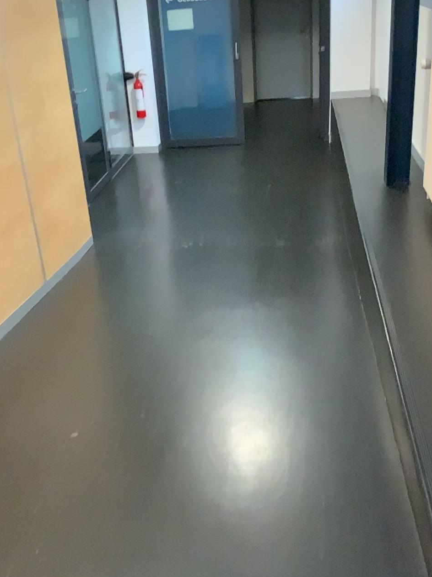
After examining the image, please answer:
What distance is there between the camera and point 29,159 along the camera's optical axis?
4.53 metres

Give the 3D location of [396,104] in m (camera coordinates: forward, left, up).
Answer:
(4.76, -1.16, 1.17)

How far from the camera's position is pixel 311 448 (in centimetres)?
276

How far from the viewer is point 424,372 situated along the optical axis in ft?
8.95

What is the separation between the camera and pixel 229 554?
7.17ft

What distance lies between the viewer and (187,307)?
4.32m

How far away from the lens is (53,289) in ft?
15.7

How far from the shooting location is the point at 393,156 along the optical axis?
489 cm

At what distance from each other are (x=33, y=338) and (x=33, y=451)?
1260mm

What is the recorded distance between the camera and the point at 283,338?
12.4 ft

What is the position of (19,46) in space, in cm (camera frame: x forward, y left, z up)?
(442, 117, 143)

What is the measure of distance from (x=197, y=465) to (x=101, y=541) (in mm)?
517

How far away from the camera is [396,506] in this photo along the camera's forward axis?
2363 millimetres

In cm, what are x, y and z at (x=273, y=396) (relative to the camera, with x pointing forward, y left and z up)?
(317, -25, -47)

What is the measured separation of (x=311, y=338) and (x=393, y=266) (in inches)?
22.1
